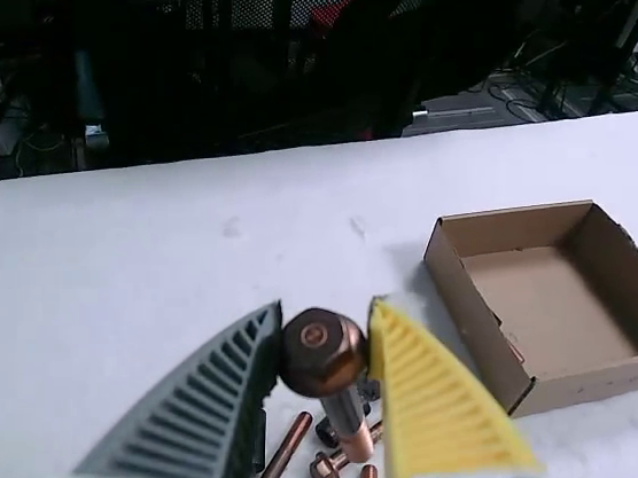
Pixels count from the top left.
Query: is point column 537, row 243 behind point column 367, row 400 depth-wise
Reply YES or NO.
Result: YES
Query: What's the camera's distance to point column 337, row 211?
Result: approximately 18.4 inches
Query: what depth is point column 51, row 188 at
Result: approximately 17.9 inches
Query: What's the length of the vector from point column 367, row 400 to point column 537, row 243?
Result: approximately 8.7 inches
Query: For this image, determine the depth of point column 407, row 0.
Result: approximately 24.2 inches
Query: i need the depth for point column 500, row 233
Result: approximately 16.9 inches
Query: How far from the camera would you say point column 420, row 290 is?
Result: approximately 16.2 inches
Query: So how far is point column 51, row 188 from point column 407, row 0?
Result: approximately 17.5 inches
